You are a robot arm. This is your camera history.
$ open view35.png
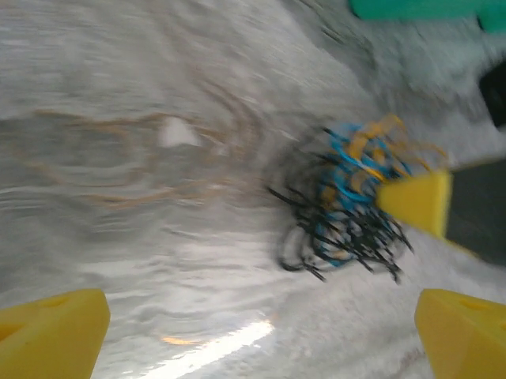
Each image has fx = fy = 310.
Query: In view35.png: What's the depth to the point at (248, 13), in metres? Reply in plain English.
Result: The depth is 0.211 m.
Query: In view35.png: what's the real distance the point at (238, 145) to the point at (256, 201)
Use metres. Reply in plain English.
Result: The distance is about 0.037 m.
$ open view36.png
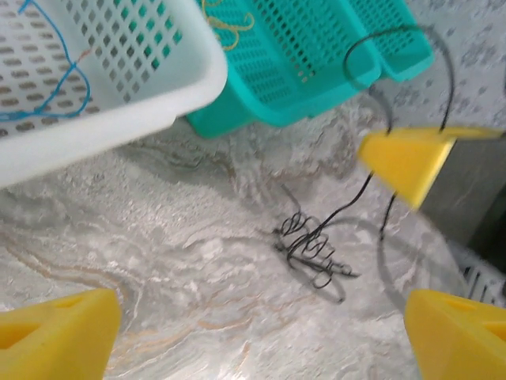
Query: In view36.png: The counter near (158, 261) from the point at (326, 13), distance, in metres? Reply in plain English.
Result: The distance is about 0.350 m.
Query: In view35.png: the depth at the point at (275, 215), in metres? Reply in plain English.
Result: Estimated at 0.205 m.
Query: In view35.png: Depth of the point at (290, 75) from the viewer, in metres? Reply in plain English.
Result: 0.225 m from the camera.
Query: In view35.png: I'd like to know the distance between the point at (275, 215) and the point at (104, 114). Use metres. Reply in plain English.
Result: Just about 0.116 m.
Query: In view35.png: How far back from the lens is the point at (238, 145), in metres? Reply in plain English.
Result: Around 0.196 m.
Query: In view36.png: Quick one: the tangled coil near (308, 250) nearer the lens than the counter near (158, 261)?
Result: no
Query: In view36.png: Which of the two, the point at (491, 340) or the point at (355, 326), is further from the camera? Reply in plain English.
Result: The point at (355, 326) is more distant.
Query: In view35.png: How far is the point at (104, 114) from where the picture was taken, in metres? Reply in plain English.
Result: Maybe 0.156 m.
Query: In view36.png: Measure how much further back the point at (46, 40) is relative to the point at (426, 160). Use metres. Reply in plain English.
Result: Something like 0.094 m.
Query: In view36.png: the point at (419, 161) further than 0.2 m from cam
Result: no
